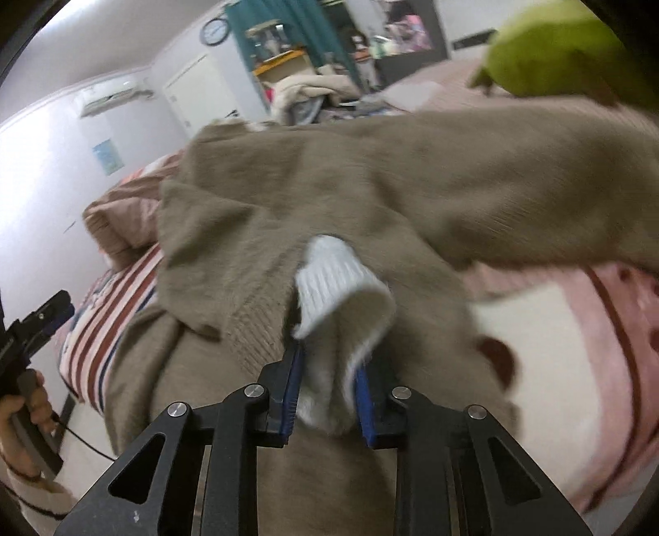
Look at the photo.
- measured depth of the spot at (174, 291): 27 centimeters
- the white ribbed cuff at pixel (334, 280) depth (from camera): 10 centimeters
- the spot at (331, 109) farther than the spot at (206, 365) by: 140 centimeters
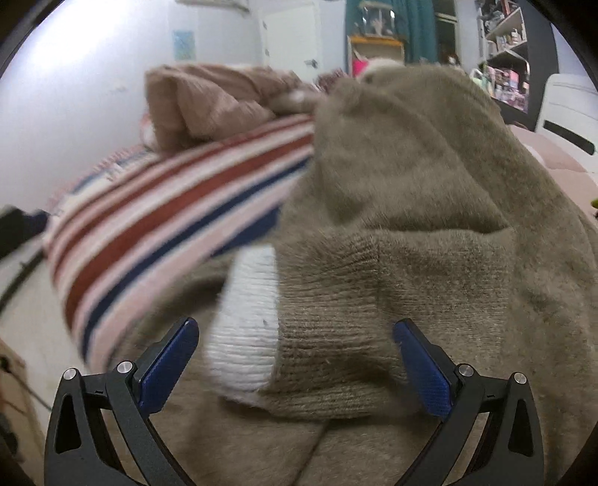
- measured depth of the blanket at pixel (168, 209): 30 centimeters
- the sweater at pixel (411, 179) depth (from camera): 14 centimeters
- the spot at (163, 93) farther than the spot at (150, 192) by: 6 centimeters
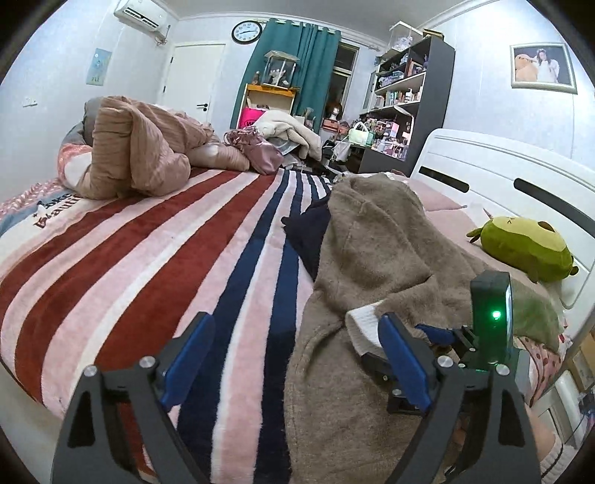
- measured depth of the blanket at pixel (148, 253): 32 centimeters
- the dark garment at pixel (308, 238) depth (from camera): 43 centimeters
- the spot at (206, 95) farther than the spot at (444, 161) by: 128 centimeters
